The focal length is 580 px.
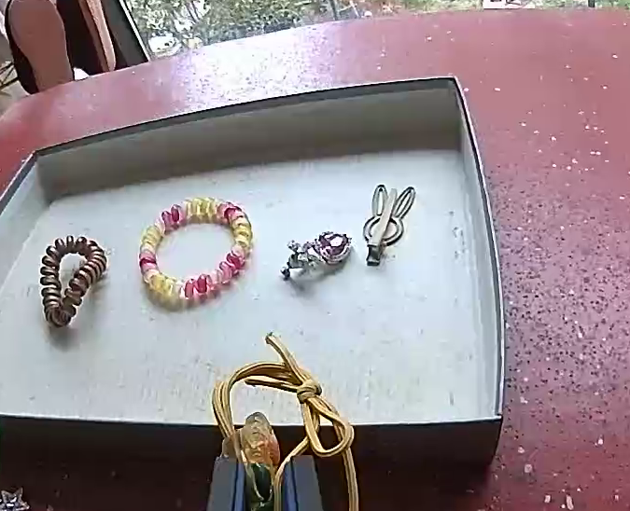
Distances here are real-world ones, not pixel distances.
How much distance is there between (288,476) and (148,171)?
296 millimetres

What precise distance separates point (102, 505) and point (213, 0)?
1200mm

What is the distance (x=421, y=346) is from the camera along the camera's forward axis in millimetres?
231

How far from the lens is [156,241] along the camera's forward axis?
0.305 m

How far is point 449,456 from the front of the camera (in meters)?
0.184

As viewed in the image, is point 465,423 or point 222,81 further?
point 222,81

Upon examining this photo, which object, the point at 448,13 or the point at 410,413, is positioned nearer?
the point at 410,413

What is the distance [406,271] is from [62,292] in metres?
0.188

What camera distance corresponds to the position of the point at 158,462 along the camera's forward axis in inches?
8.63

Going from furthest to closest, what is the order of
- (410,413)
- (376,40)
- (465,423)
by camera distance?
1. (376,40)
2. (410,413)
3. (465,423)

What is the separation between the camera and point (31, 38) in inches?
34.21

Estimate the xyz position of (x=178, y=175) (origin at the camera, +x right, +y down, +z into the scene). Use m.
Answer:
(-0.085, -0.052, 0.354)

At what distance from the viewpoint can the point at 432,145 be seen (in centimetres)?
31.9

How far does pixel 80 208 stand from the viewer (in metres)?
0.361

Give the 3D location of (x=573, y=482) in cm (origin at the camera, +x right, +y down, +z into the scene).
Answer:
(9.4, 7.7, 17.9)

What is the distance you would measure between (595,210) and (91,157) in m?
0.311

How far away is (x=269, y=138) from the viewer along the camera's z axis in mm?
342
